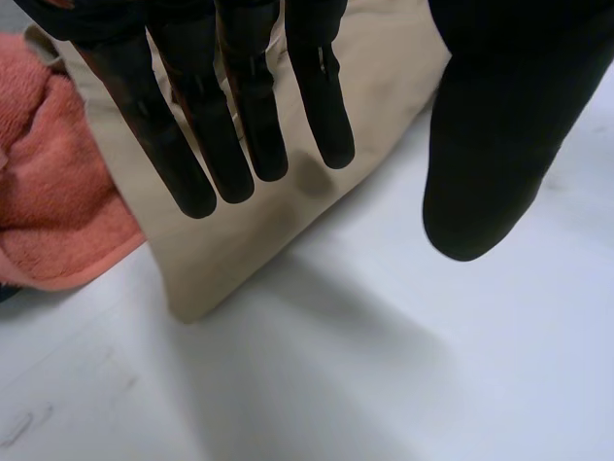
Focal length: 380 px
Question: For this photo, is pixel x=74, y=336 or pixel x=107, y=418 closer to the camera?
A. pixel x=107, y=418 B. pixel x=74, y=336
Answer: A. pixel x=107, y=418

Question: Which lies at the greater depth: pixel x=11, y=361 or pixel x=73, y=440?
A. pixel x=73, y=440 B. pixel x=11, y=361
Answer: B. pixel x=11, y=361

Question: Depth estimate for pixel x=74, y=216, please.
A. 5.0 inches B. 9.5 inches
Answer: B. 9.5 inches

